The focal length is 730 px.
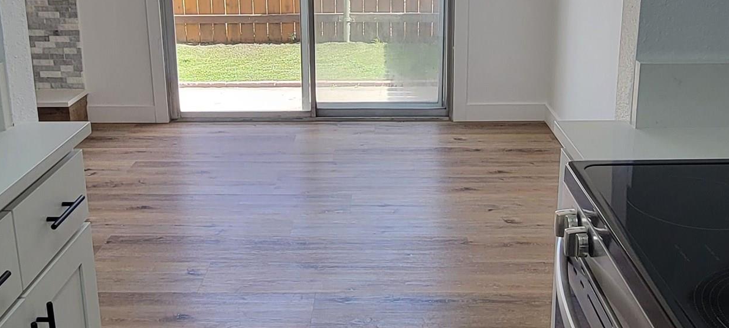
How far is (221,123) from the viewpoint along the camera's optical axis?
457 cm

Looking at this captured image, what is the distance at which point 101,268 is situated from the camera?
288 cm

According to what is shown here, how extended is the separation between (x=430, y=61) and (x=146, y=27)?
5.73 ft

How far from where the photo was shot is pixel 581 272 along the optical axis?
130 centimetres

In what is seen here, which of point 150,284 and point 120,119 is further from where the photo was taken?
point 120,119

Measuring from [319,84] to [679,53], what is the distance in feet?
10.4

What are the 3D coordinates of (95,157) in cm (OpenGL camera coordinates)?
(-145, 5, -400)

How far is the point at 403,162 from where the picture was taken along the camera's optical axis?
3896 millimetres

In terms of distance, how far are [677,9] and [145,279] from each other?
2095 mm

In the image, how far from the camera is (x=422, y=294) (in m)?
2.69

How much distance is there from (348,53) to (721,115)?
3.09 meters

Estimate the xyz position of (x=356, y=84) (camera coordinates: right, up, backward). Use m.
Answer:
(-0.05, 0.52, -4.66)

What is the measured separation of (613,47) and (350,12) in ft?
6.31

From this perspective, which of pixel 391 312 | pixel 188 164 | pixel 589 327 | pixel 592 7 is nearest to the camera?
pixel 589 327

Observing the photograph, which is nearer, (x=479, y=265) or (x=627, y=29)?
(x=627, y=29)

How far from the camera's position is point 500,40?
4.31 meters

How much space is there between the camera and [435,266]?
2865mm

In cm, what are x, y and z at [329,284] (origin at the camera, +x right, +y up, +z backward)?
(-13, -43, -275)

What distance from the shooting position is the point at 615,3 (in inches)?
112

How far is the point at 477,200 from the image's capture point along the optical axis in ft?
11.2

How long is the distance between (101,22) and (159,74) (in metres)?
0.45

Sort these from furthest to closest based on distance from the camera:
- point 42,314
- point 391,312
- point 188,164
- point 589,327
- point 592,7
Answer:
point 188,164 → point 592,7 → point 391,312 → point 42,314 → point 589,327

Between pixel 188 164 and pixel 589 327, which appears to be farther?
pixel 188 164
